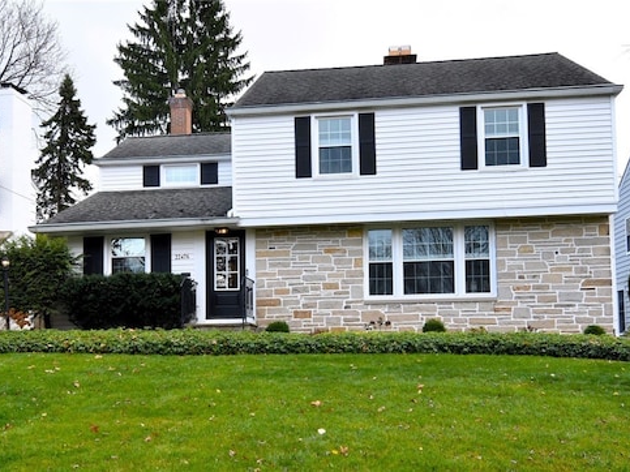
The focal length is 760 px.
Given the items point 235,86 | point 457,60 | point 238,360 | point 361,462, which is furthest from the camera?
point 235,86

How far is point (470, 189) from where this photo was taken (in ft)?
50.3

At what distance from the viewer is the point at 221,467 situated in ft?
21.5

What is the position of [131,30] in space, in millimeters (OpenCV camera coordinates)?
(-8446, -9435, 35037)

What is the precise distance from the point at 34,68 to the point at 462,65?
18885mm

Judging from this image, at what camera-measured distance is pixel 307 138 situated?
15.9m

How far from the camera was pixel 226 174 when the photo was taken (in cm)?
1835

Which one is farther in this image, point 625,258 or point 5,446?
point 625,258

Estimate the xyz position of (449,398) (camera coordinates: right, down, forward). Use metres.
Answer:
(1.50, 1.82, 8.52)

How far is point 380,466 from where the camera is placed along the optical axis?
656 centimetres

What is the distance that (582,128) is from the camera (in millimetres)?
15266

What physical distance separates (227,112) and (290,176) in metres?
1.91

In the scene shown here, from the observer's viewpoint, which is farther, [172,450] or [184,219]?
[184,219]

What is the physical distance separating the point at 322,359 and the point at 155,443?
4.50 metres

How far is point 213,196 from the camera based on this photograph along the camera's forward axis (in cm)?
1748

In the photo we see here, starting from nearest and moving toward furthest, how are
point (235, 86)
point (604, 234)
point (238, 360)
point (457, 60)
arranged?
point (238, 360) < point (604, 234) < point (457, 60) < point (235, 86)

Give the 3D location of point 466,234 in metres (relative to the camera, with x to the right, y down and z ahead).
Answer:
(3.09, -0.04, 15.57)

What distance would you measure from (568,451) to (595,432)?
0.70 metres

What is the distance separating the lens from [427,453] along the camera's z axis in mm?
6816

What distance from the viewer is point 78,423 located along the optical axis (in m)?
7.84

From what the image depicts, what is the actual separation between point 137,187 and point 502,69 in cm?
907

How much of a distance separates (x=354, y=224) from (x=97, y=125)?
77.1ft

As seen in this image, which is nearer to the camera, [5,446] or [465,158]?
[5,446]
